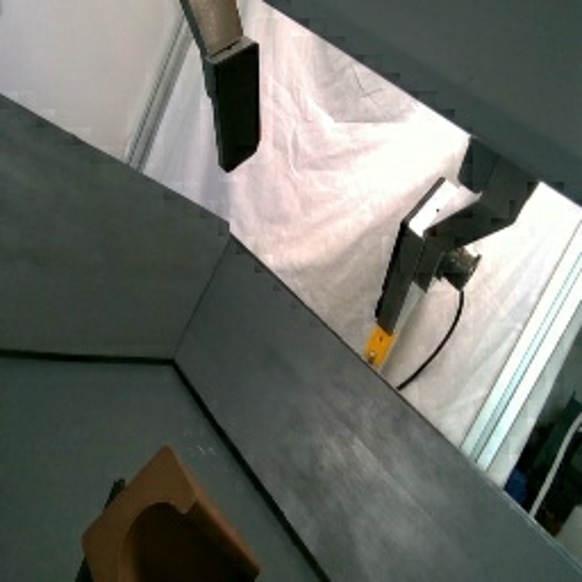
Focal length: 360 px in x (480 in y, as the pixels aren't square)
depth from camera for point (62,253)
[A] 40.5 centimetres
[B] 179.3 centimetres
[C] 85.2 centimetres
A
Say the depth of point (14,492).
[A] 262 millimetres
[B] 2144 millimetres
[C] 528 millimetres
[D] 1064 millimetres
A
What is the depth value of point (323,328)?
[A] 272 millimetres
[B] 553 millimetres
B
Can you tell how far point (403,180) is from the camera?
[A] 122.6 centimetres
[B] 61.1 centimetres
B
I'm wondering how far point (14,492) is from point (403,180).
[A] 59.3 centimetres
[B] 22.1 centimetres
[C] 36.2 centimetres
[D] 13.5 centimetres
A
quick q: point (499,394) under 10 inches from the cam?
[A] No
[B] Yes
A
